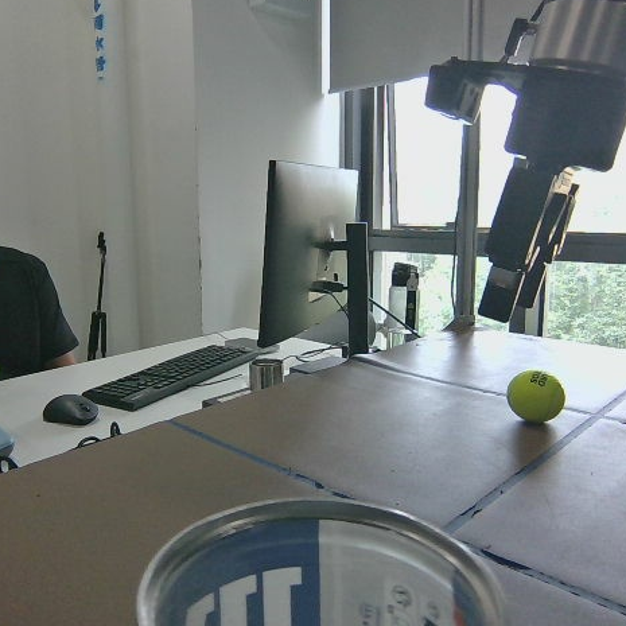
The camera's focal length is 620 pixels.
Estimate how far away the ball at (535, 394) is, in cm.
76.3
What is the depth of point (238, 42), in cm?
249.6
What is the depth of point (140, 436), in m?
0.773
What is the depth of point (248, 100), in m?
2.570
